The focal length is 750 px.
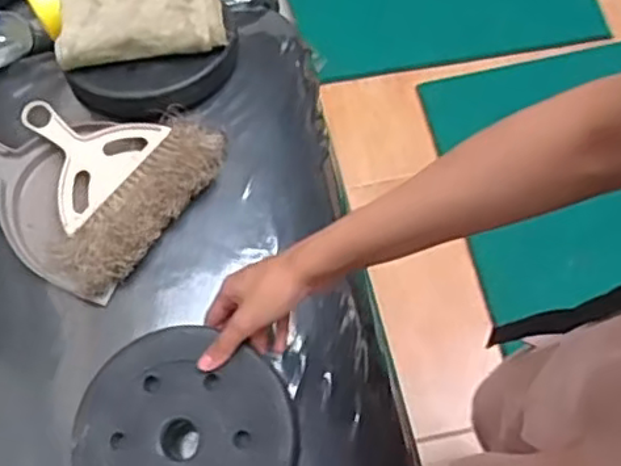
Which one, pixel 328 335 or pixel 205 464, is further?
pixel 328 335

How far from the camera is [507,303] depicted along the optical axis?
1.367 m

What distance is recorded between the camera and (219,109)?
731 mm

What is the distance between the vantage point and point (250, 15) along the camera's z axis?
825mm

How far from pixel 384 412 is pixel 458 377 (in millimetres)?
668

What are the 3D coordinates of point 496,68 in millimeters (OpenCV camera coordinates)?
(373, -328, 1515)

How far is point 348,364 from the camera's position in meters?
0.695

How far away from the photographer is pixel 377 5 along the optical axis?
224.0 centimetres

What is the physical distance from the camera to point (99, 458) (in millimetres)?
569

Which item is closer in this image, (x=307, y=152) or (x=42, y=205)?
(x=42, y=205)

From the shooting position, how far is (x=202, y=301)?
0.681 metres

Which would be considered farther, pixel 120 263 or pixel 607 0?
pixel 607 0

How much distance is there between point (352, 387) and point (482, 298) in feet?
2.351

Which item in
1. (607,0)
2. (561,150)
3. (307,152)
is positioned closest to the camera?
(561,150)

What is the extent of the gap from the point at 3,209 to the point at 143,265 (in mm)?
137

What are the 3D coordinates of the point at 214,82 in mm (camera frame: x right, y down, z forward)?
(-91, -143, 716)

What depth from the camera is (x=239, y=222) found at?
2.263ft

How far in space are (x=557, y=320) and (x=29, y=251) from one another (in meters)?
0.454

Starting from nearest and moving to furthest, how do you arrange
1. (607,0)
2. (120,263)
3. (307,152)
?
(120,263)
(307,152)
(607,0)

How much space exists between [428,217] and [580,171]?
0.321ft

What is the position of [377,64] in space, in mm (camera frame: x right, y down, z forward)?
(207, -519, 2340)

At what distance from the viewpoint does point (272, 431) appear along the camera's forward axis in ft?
1.831

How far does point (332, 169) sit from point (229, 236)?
145 millimetres
